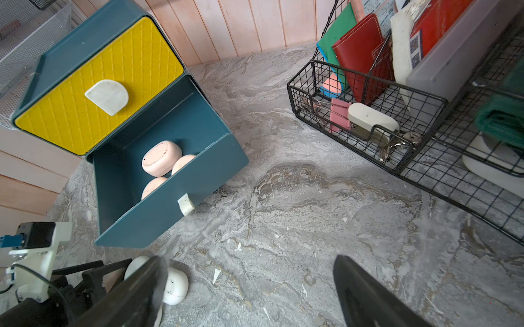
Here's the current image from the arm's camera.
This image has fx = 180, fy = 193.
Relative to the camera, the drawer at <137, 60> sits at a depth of 22cm.
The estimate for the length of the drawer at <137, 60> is 18cm.
